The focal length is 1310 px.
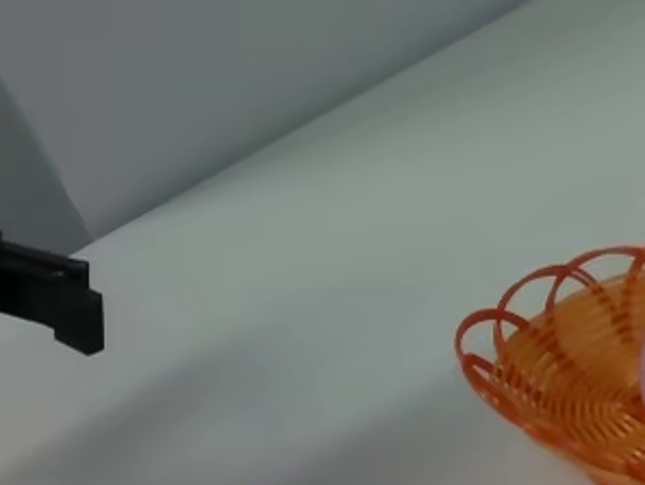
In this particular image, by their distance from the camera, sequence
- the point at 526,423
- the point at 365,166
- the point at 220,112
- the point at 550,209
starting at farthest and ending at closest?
the point at 220,112, the point at 365,166, the point at 550,209, the point at 526,423

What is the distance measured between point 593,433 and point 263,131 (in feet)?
1.653

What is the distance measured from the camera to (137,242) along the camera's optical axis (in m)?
0.851

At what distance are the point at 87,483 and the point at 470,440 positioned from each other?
19.2cm

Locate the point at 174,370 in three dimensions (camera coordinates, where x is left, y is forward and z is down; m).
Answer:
(0.073, 0.663, 0.063)

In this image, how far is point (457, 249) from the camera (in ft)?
2.109

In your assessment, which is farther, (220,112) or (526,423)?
(220,112)

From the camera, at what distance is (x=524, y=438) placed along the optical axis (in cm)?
48.6

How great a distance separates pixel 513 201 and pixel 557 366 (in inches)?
7.66

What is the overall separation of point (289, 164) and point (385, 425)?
34.8cm

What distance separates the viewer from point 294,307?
0.665 meters

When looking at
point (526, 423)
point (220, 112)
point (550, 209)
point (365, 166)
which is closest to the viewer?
point (526, 423)

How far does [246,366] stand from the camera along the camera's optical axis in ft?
2.077

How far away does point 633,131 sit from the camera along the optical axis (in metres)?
0.673

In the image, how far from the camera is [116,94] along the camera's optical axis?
87.7cm

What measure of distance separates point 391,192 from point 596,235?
0.560ft

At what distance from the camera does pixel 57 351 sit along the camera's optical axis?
749 millimetres

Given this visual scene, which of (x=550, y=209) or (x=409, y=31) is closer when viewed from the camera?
(x=550, y=209)

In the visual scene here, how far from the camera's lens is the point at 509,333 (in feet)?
1.817

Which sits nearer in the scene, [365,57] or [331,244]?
[331,244]

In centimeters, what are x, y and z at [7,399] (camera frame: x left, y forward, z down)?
(16.7, 72.2, 8.2)

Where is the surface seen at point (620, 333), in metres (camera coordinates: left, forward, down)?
(-0.111, 0.490, 0.034)

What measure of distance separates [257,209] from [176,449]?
244mm
